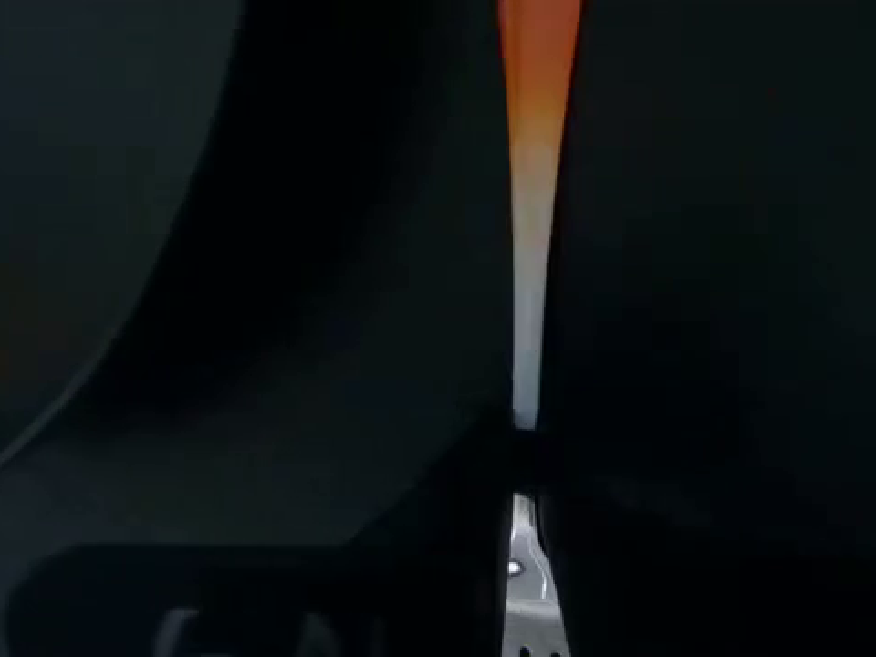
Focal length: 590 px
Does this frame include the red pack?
No.
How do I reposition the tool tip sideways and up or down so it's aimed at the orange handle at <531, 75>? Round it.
Left: 0 cm and up: 6 cm.
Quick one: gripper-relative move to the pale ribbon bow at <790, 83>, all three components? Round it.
I can't spot any pale ribbon bow.
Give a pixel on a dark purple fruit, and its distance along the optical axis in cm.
I don't see the dark purple fruit anywhere in the frame.
